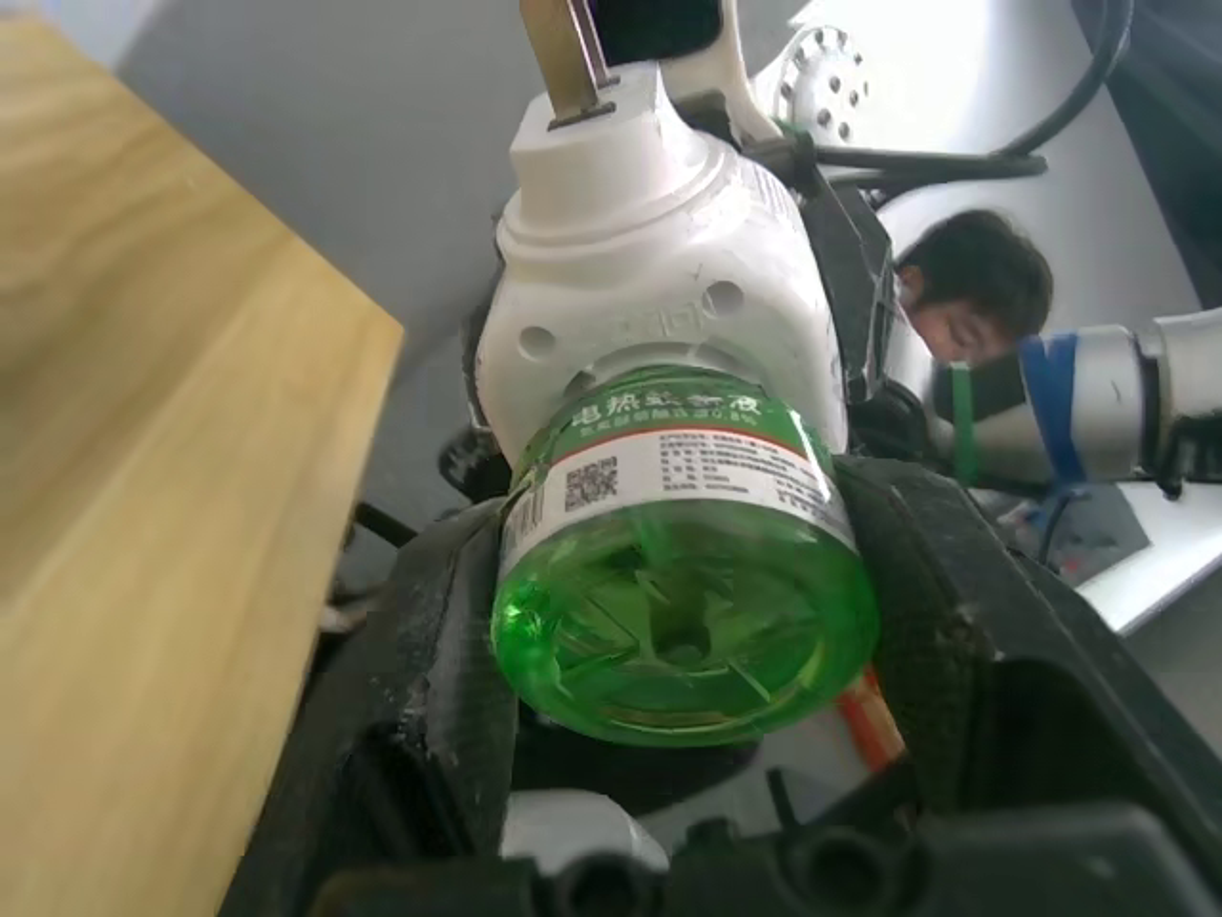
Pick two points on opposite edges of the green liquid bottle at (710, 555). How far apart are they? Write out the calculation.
Real size ≈ 3.8 cm
Endpoints: (501, 555), (858, 555)
Size in pixels = 858 − 501 = 357 px
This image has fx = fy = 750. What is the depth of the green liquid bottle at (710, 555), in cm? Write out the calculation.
Distance = focal length × real size / size in pixels = 750 × 3.8 / 357 = 8.0 cm
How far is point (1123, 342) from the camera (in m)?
0.284
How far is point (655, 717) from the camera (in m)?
0.095
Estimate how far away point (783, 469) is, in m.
0.081
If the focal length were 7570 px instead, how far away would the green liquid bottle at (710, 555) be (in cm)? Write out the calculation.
Distance = focal length × real size / size in pixels = 7570 × 3.8 / 357 = 80.6 cm
